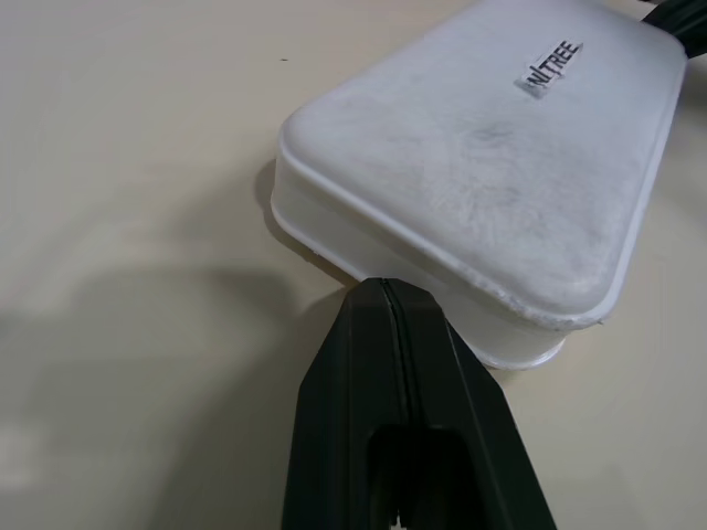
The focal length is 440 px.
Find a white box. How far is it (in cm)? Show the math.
Location: (479, 170)
Edge pixels: (299, 110), (642, 214)
Apparent size = √((642 - 299)² + (214 - 110)²) = 358 px
Real size ≈ 8.8 cm
Depth = focal length · real size / apparent size = 440 · 8.8 / 358 = 10.8 cm
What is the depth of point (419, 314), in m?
0.07
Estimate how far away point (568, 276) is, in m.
0.09
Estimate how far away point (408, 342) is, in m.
0.07
